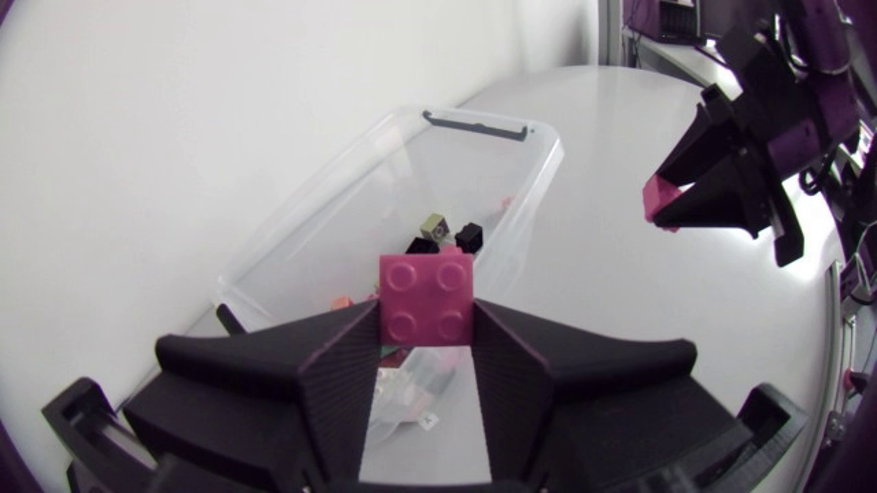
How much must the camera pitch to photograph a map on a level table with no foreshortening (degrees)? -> 40
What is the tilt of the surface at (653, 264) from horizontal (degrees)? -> 0
